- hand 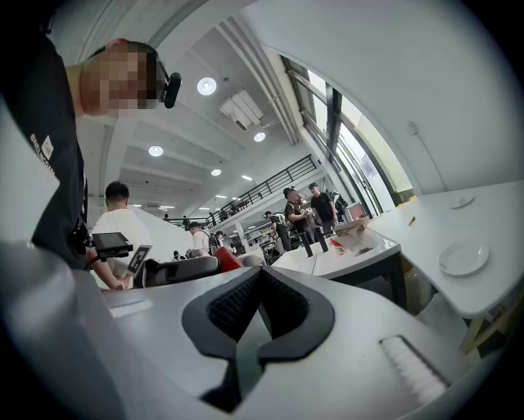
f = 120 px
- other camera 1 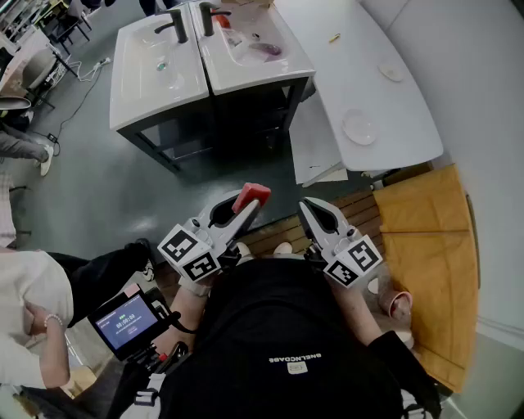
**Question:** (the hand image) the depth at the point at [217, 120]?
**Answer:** 364 centimeters

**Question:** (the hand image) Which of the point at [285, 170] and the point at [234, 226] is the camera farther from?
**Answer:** the point at [234, 226]

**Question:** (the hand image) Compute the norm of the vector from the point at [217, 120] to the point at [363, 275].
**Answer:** 499 centimeters

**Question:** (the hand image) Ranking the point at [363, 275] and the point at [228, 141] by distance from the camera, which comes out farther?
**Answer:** the point at [228, 141]

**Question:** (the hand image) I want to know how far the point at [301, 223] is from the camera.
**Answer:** 208 centimeters

